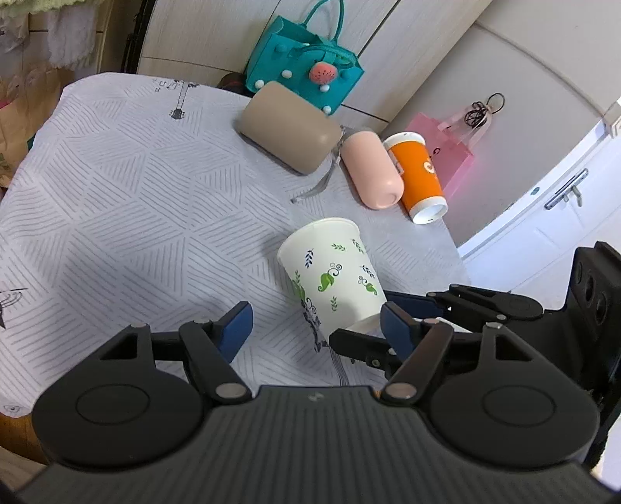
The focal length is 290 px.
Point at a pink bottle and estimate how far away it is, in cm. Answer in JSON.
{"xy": [373, 171], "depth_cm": 35.3}
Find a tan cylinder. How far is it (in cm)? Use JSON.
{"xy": [289, 128], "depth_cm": 29.6}
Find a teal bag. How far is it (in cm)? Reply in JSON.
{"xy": [303, 66], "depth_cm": 66.7}
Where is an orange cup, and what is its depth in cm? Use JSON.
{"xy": [419, 175], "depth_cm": 40.7}
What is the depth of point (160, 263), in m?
0.195
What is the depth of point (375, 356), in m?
0.158
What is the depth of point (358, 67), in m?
0.699
